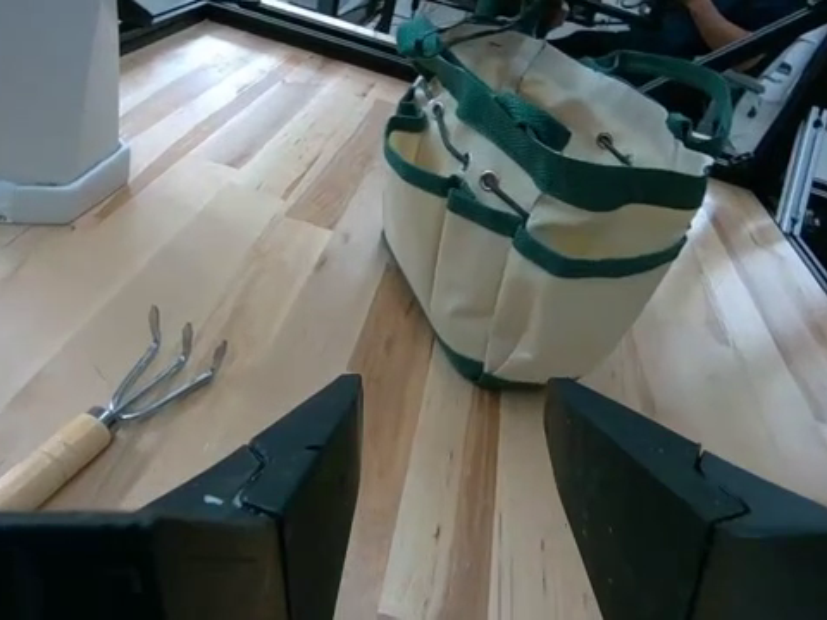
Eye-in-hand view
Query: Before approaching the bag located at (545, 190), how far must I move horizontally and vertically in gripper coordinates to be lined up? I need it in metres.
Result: The gripper should go 0.049 metres right and 0.024 metres up.
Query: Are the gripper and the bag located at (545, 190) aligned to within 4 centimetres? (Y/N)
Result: N
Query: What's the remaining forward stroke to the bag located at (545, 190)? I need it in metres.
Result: Estimated 0.144 metres.
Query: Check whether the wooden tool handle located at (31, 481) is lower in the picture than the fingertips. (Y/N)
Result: Y.
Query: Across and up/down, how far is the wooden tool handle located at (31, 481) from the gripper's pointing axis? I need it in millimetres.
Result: Shift 150 millimetres left and 74 millimetres down.
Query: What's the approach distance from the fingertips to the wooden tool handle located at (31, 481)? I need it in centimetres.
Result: Around 7.6 centimetres to go.
